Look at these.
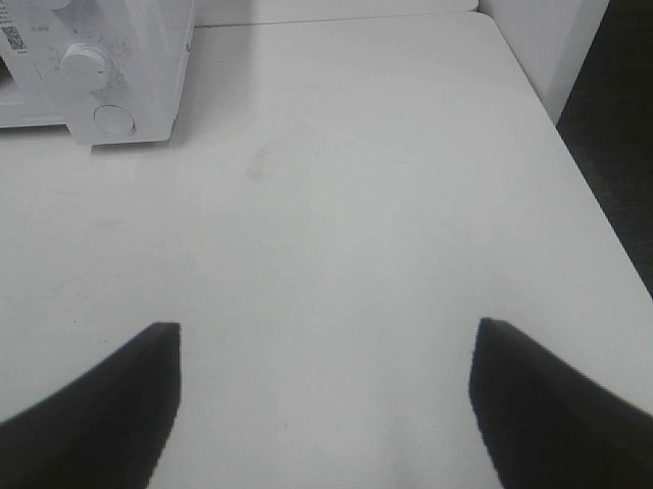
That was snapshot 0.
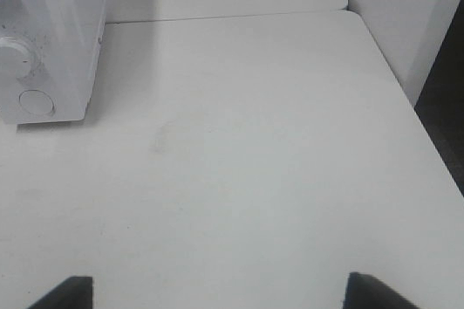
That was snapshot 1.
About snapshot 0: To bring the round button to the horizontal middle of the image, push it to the right.
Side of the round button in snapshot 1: left.
